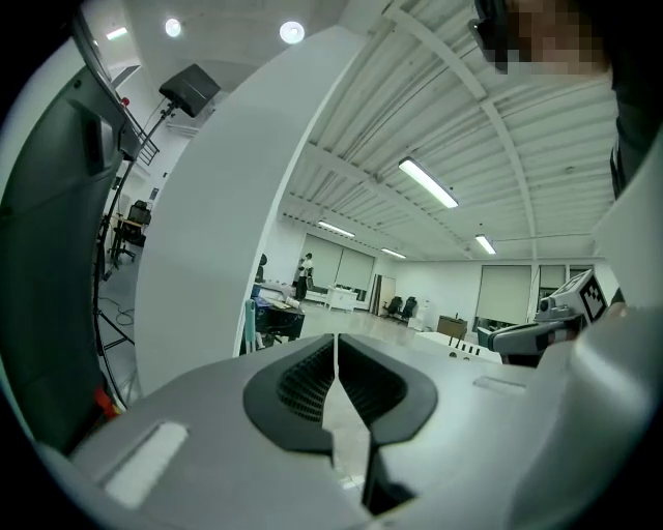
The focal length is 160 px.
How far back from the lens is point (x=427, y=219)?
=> The camera sees point (x=427, y=219) at a depth of 299.7 centimeters.
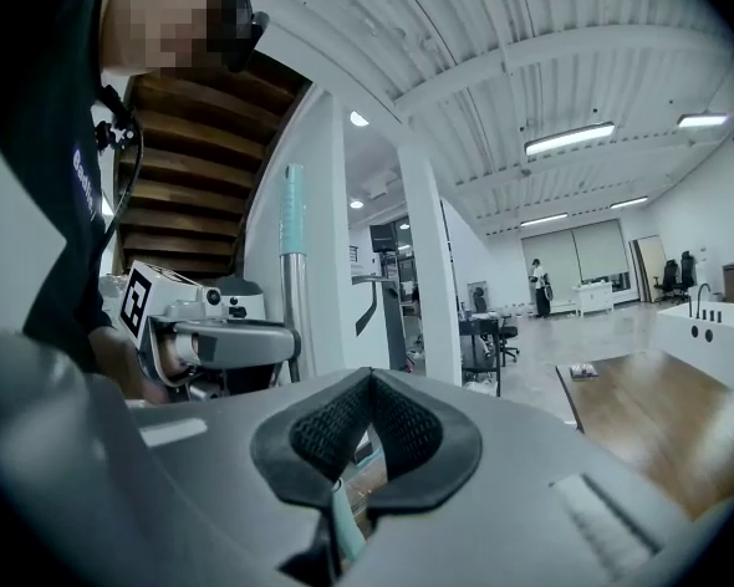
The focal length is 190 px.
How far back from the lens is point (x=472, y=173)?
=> The camera sees point (x=472, y=173) at a depth of 232.7 centimeters.
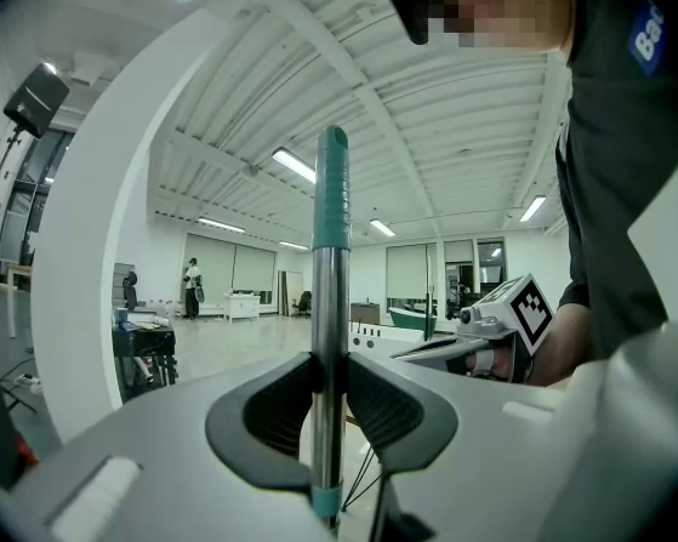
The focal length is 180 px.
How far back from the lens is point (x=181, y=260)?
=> The camera sees point (x=181, y=260) at a depth of 410.2 centimeters.
